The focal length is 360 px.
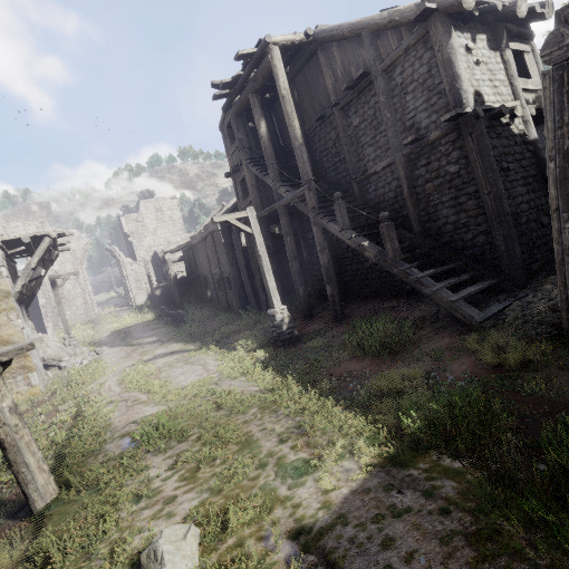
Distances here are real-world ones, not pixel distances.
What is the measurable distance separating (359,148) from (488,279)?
6711mm

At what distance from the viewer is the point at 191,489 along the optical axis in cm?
516

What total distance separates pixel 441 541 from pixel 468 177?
9.22 metres

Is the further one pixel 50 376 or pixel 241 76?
pixel 50 376

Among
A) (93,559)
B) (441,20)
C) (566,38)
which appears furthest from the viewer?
(441,20)

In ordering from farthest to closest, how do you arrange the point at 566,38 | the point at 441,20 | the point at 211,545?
the point at 441,20, the point at 566,38, the point at 211,545

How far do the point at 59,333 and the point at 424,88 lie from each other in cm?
3307

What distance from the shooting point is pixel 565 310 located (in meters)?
6.16

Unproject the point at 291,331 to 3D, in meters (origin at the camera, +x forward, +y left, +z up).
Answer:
(12.20, -0.28, -1.59)

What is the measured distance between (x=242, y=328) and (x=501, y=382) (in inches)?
473

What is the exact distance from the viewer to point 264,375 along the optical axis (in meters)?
9.20

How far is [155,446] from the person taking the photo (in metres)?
6.72

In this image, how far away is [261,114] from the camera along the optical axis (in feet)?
48.7

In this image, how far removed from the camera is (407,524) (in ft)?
11.2

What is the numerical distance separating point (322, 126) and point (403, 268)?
8.13 m

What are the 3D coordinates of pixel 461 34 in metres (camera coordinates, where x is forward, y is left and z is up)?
(9.64, -4.98, 7.03)

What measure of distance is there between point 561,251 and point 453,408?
137 inches

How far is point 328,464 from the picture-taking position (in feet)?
15.3

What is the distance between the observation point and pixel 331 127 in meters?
14.2

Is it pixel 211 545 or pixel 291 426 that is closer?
pixel 211 545

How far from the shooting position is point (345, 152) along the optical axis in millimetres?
13708

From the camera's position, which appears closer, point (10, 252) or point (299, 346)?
point (299, 346)

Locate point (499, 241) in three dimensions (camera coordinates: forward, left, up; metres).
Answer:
(9.33, -5.77, 1.16)
